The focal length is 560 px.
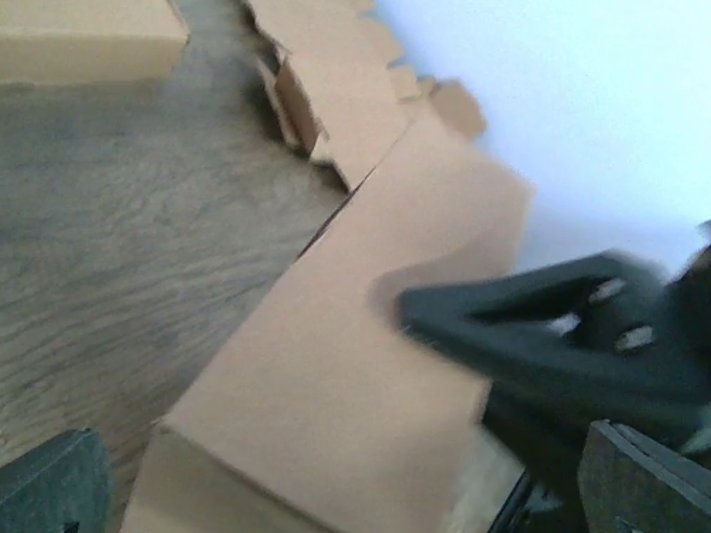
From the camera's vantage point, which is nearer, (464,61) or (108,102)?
(108,102)

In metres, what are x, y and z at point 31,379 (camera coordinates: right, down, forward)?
(-0.190, 0.066, 0.319)

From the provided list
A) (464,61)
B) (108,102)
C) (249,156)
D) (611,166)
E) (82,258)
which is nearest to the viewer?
(82,258)

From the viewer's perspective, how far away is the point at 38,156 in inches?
14.93

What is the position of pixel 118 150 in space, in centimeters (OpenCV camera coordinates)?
(-18.5, -9.0, 42.4)

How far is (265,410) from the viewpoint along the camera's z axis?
0.122 m

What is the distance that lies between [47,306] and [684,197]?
676mm

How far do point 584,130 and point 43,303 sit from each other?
2.082ft

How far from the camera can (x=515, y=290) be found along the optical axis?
6.45 inches

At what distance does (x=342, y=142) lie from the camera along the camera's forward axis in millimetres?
613

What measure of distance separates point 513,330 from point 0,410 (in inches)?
11.22

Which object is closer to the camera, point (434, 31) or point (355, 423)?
point (355, 423)

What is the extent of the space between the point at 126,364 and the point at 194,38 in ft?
1.111

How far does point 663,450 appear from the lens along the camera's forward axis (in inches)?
3.20

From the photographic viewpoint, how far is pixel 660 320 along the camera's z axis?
6.08 inches

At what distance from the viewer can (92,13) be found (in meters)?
0.397

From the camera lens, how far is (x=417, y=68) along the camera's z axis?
0.800 meters

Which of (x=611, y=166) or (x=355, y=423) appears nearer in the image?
(x=355, y=423)

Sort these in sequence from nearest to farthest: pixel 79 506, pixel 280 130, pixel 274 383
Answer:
pixel 79 506, pixel 274 383, pixel 280 130

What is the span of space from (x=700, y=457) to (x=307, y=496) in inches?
3.89

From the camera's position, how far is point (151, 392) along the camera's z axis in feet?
1.194

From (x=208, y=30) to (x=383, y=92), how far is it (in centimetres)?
24.7

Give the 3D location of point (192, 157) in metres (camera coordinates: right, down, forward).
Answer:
(-0.140, -0.094, 0.472)
